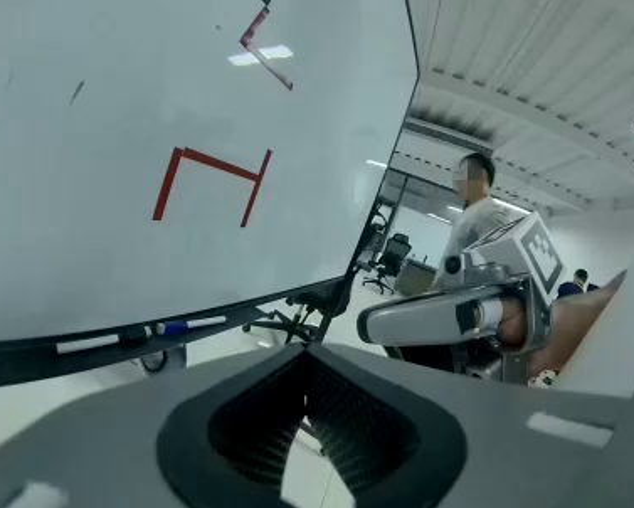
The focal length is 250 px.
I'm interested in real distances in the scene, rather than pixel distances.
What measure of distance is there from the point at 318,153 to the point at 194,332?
0.38 metres

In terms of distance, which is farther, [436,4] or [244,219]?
[436,4]

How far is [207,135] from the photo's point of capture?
0.25m

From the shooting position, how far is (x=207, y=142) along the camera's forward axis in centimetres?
25.3

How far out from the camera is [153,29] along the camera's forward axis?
0.14 meters

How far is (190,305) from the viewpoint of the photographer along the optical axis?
33.8cm

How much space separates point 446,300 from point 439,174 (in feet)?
17.44

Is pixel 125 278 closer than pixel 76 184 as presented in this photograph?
No

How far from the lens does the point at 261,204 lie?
1.262 feet

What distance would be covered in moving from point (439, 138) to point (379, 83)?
3.44 meters

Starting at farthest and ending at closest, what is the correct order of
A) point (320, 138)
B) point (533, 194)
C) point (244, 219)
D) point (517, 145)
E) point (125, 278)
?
1. point (533, 194)
2. point (517, 145)
3. point (320, 138)
4. point (244, 219)
5. point (125, 278)

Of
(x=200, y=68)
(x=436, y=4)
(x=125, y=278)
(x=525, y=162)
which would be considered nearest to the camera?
(x=200, y=68)

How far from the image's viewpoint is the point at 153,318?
0.29 m

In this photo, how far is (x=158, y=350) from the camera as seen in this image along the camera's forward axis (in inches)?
10.80

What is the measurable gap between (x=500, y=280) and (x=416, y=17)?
8.400 ft

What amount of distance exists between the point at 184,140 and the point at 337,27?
34.4 centimetres

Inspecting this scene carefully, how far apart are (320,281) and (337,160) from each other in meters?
0.37

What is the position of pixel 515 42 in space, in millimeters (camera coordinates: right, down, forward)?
(1671, -1665, 1357)

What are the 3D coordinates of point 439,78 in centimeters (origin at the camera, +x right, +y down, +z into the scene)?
(138.3, -189.4, 225.6)

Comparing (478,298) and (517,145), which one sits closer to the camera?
(478,298)

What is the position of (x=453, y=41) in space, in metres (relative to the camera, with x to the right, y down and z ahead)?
(1.267, -1.875, 1.674)

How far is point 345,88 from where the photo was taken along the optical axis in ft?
1.46

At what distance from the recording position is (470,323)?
0.16 metres
